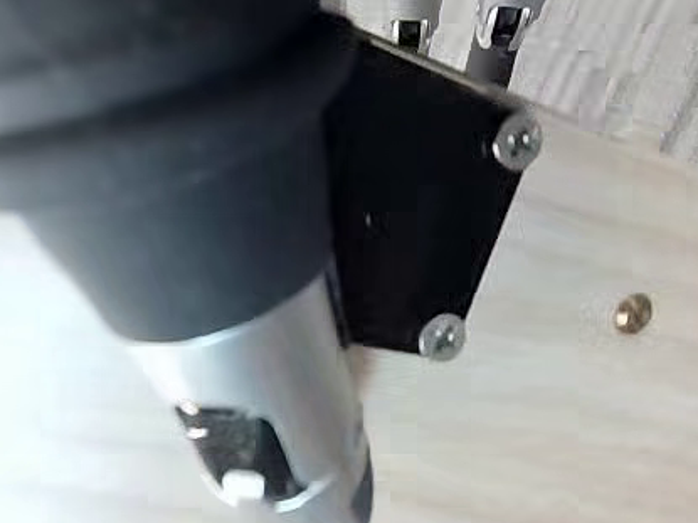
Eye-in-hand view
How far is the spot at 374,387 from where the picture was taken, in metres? 0.108
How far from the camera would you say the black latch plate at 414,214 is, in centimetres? 8.7
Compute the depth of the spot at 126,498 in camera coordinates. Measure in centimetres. 10.3
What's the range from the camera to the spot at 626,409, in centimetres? 13.0
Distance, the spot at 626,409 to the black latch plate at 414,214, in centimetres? 8.5
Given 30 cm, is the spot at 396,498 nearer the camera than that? yes
